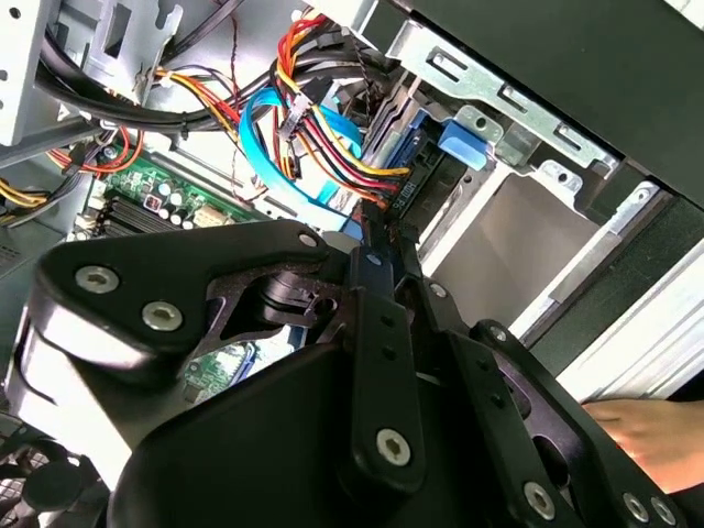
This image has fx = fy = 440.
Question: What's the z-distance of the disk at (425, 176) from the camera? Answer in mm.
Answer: About 153 mm.

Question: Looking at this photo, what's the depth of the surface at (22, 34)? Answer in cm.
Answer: About 13.5 cm.

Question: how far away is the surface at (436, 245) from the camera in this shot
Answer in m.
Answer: About 0.173 m.

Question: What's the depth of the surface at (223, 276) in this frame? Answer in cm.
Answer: About 8.7 cm.

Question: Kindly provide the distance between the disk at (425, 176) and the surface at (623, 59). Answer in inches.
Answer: About 2.6 in.

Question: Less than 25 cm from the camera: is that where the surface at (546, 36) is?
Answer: Yes.

